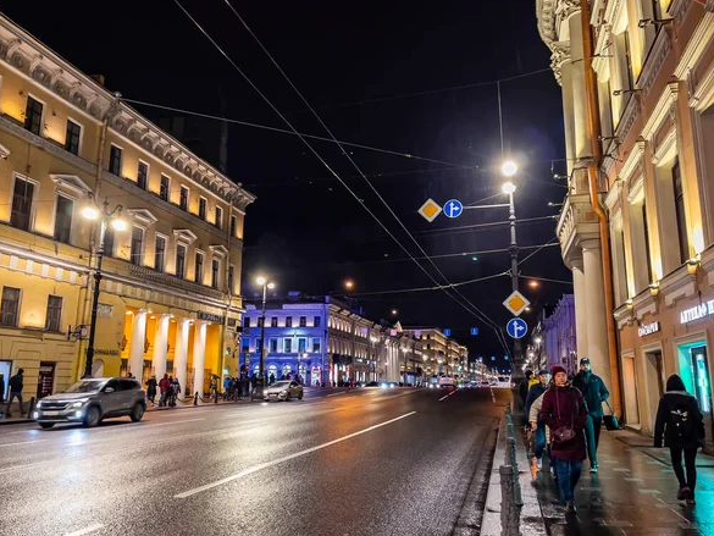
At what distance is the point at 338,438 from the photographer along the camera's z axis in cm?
1433

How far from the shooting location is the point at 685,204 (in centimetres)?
1135

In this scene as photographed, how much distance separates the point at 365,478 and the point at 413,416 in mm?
13068

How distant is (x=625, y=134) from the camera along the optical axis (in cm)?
1626

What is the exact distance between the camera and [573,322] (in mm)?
56875

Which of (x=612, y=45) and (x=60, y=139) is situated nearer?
(x=612, y=45)

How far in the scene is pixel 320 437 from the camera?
14534 mm

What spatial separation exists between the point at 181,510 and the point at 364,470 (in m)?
3.75

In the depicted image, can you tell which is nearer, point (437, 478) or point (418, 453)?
point (437, 478)

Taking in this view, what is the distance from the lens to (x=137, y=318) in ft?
110

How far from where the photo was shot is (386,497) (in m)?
7.77

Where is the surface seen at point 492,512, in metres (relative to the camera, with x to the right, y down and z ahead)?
(1.58, 2.85, 6.76)

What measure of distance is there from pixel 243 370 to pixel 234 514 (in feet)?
130

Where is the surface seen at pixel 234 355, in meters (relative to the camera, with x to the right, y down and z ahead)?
(-9.48, 6.83, 45.01)

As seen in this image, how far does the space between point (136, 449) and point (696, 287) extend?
11522 millimetres

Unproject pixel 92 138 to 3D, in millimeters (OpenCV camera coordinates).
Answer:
(-13631, -6657, 29817)

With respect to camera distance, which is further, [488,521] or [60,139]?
[60,139]

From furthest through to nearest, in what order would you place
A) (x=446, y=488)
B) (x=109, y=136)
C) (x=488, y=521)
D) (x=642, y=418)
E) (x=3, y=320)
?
(x=109, y=136), (x=3, y=320), (x=642, y=418), (x=446, y=488), (x=488, y=521)

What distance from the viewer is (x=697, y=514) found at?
657cm

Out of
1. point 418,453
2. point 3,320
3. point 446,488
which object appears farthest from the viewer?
point 3,320

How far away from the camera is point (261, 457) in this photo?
11068 millimetres

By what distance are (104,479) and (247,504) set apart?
2.83 metres

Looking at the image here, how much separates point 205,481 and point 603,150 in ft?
54.3
